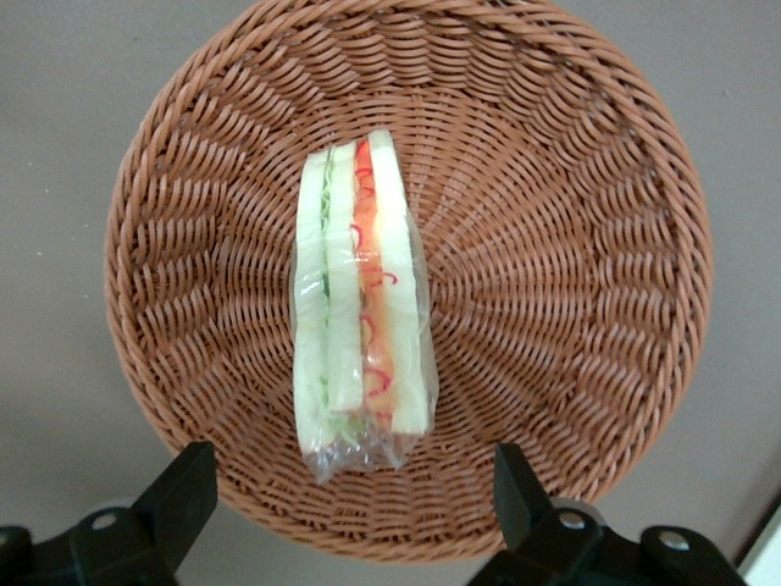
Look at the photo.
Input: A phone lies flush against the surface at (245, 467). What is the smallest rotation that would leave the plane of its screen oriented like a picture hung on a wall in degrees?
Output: 30
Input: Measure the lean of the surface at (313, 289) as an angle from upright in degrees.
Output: 56
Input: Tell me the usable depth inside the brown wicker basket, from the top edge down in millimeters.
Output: 45
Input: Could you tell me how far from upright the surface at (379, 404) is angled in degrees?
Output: 63
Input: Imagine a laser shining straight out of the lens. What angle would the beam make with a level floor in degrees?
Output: 78
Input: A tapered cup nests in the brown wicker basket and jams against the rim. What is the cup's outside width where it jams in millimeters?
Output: 277
